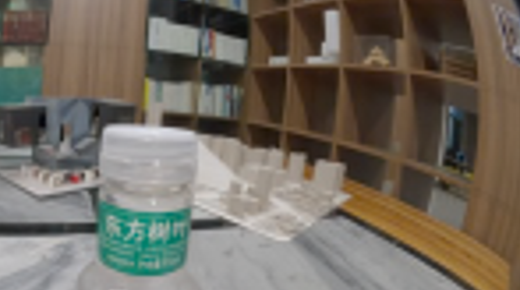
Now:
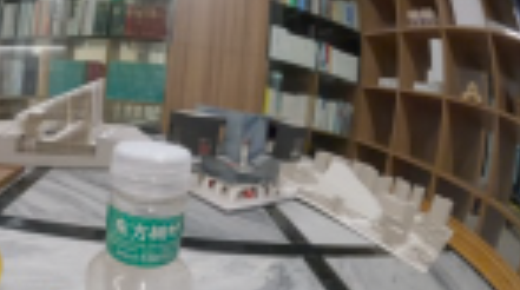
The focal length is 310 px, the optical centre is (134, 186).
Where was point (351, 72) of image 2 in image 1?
[238, 54]
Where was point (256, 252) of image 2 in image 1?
[48, 233]
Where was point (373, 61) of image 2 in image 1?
[263, 42]
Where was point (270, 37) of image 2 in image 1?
[149, 28]
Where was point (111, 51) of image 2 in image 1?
out of view
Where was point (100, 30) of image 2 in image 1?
out of view
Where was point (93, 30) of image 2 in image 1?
out of view
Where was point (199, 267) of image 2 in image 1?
out of view
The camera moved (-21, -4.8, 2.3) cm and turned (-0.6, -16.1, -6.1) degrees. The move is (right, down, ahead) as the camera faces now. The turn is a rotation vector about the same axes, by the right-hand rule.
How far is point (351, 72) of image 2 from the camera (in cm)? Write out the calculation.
Match in image 1: (238, 54)
Lens distortion: too large to triangulate
Depth ≈ 207.3 cm
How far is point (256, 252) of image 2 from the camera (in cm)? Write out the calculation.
Match in image 1: (48, 233)
Lens distortion: too large to triangulate
Depth ≈ 48.0 cm
